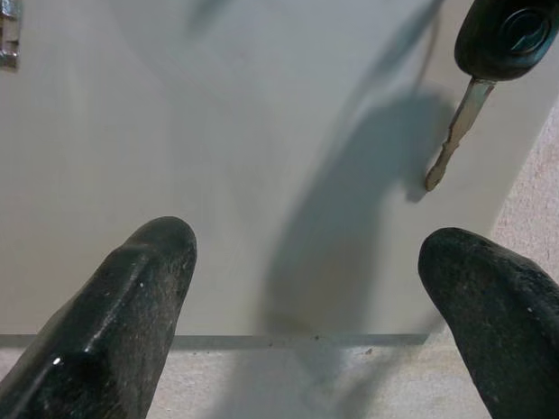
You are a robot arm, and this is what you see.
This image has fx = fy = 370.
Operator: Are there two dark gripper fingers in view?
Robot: Yes, one is at the lower left and one at the lower right.
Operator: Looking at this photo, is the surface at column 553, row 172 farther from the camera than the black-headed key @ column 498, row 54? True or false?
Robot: true
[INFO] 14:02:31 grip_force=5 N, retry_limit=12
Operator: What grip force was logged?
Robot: 5 N
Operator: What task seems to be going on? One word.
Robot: Grasping
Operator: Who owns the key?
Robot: Can't tell from the photo.
